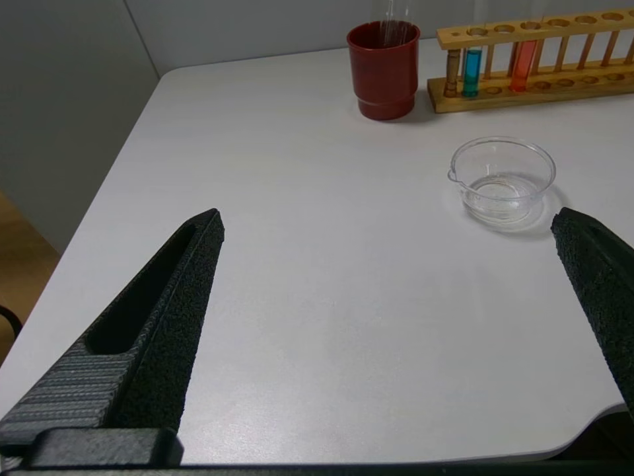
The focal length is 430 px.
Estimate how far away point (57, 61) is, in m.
0.682
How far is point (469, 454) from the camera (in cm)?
25.4
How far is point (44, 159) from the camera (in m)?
0.827
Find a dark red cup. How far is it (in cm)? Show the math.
Position in the image: (383, 65)
Opposite edges: (351, 69), (417, 72)
Span in pixels = √((417 - 351)² + (72 - 69)²) = 66 px
Actual span ≈ 7.4 cm
Depth = focal length × actual span / span in pixels = 430 × 7.4 / 66 = 48.2 cm
